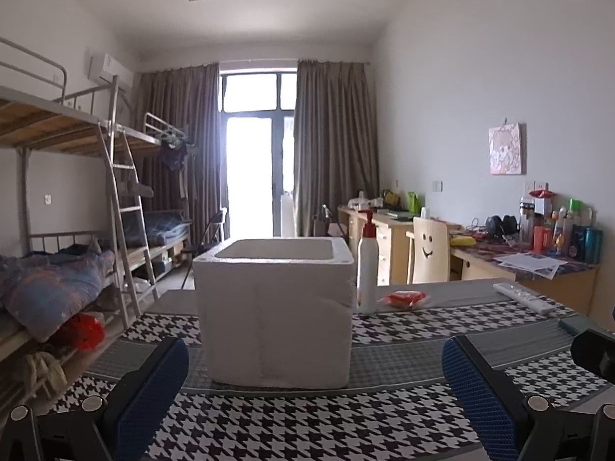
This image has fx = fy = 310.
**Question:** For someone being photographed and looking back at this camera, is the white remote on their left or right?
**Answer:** left

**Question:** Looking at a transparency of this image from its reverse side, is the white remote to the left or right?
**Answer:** left

